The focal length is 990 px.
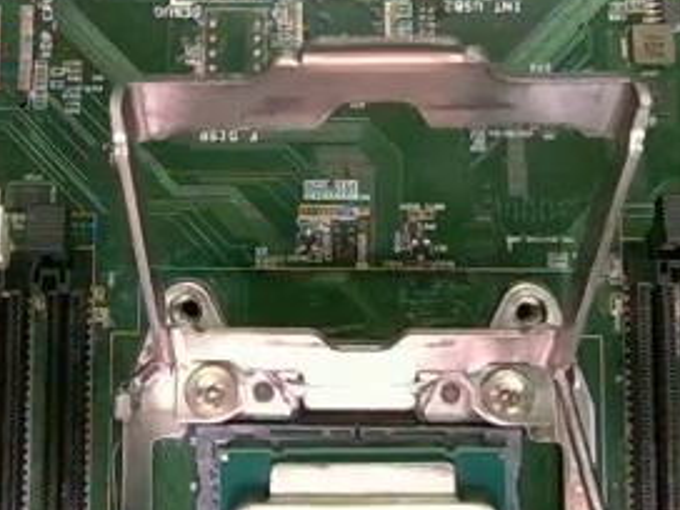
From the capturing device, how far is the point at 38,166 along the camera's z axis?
16.3 cm

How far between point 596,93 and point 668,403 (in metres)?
0.051

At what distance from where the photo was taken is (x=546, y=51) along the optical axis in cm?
16.6

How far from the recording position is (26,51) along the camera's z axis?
0.163 meters

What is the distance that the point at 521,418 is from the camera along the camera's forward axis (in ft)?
0.530

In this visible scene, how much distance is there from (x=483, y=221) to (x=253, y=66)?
0.046 metres

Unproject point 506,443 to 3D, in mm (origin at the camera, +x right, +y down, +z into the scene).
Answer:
(26, 29, 162)

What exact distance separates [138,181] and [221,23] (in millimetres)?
30

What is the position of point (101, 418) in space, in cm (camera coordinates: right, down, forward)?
(-3.9, 2.7, 16.3)

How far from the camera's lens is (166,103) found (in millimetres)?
162

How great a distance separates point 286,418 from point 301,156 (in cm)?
4.3

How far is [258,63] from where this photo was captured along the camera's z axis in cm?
16.4

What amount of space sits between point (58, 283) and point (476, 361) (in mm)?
66

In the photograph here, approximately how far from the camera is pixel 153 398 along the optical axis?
0.162 metres

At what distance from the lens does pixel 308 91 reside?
161 millimetres

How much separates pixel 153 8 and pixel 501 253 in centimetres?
7.1

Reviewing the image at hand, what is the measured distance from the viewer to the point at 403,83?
0.539 ft

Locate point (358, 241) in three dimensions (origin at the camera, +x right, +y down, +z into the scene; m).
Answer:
(0.003, -0.003, 0.165)
